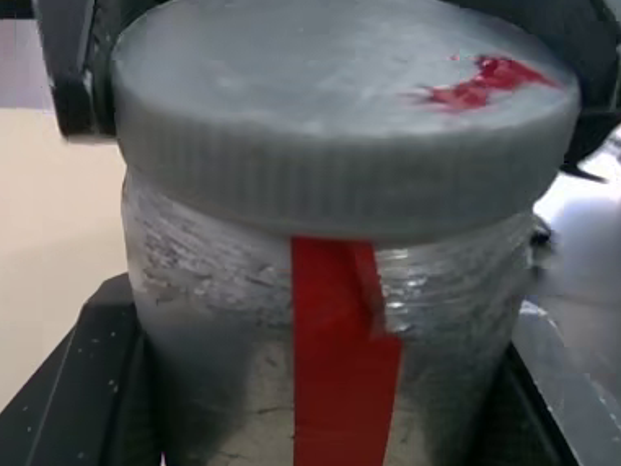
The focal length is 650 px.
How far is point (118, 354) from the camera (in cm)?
7.0
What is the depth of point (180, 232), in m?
0.06
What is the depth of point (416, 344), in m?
0.06
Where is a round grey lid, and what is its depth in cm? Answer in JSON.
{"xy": [444, 129], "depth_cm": 5.4}
